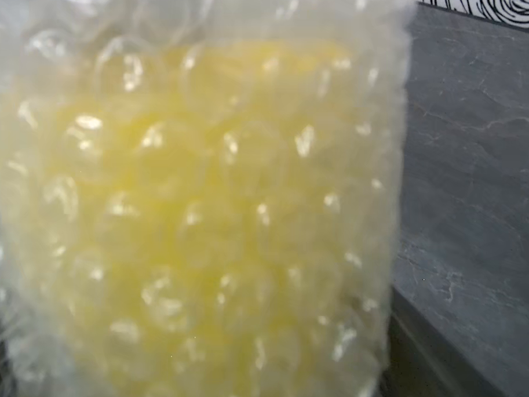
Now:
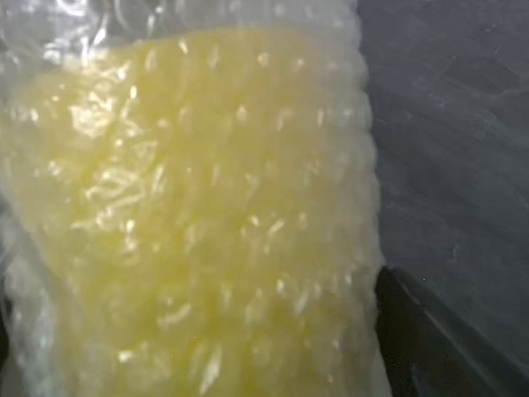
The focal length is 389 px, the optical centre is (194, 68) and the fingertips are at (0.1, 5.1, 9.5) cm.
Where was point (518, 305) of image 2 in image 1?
[515, 341]
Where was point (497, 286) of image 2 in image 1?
[493, 323]
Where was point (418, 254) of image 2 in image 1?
[414, 295]
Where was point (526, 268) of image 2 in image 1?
[522, 302]
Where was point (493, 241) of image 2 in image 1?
[487, 276]
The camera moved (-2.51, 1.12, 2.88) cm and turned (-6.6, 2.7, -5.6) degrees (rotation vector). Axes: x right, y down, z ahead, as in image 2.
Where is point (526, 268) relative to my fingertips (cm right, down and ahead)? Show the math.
In image 1: (522, 302)
Lens distortion: small
With the camera's turn undone = (522, 302) rotated by (6.6, -2.7, 5.6) degrees = (454, 264)
Disparity in x = 454 - 526 = -72 px
Pixels from centre = 454 - 194 = 260 px
Depth = (focal length * move right - pixels from centre * move ahead) / disparity = (389 * (-2.51) - 260 * 2.88) / (-72) = (-976.39 - 748.8) / (-72) = -1725.19 / (-72) = 24.0 cm
Right of the camera: about 20.6 cm
Down from the camera: about 11.5 cm
Offset = (right, down, depth) - fingertips = (20.6, 11.5, 24.0) - (0.1, 5.1, 9.5) = (20.5, 6.4, 14.5) cm
Is that point where the fingertips would close? no
